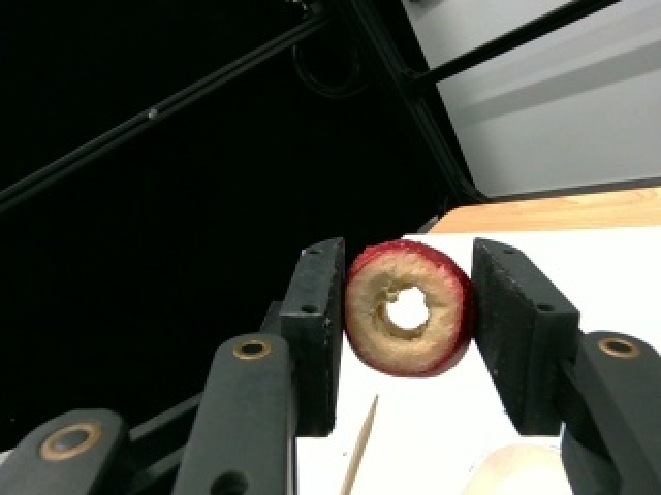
In this image, the depth of the surface at (255, 143) is roughly 4.3 feet.
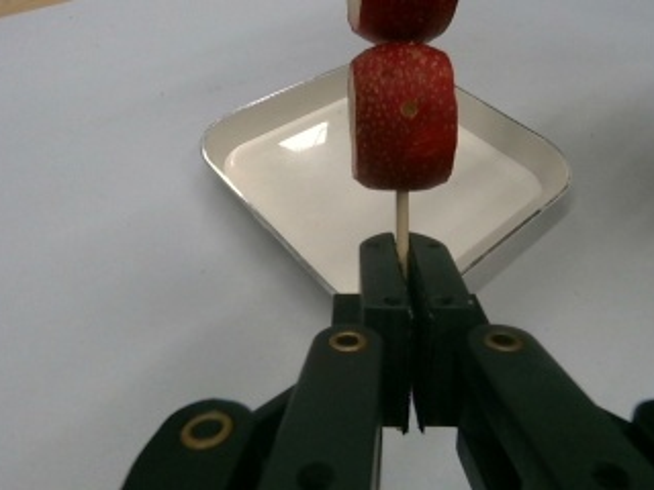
In this image, the depth of the surface at (430, 274) is roughly 0.3 feet.
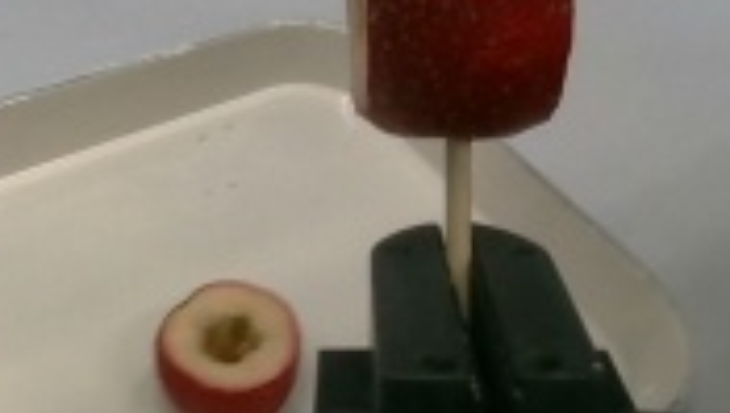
In this image, the depth of the surface at (640, 289) is roughly 0.7 feet.
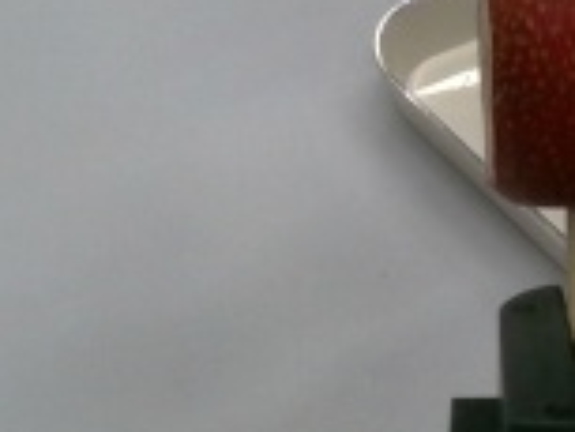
In this image, the depth of the surface at (80, 385) is roughly 0.6 feet.
